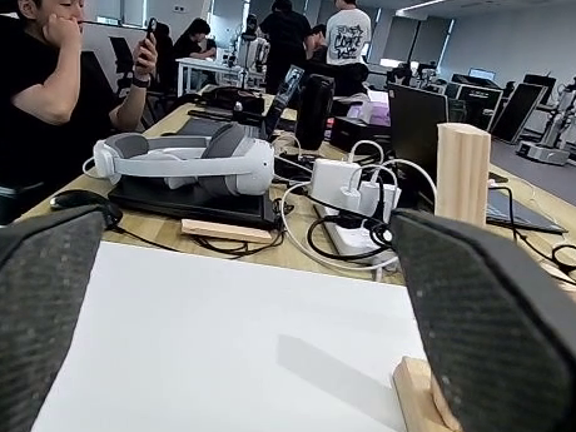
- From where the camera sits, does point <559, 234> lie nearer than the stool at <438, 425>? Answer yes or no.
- no
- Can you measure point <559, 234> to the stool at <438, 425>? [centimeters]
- Between point <559, 234> and the stool at <438, 425>, the distance is 70.7 centimeters.
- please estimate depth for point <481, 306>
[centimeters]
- Point <481, 306> has a depth from the camera of 6.6 centimeters.
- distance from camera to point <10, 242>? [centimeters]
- Along the camera's viewing axis, point <10, 242> is 6.3 centimeters out.
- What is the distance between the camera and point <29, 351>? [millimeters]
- Seen from the camera, point <29, 351> lies at a depth of 63 millimeters.
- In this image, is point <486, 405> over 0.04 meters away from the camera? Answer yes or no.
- yes
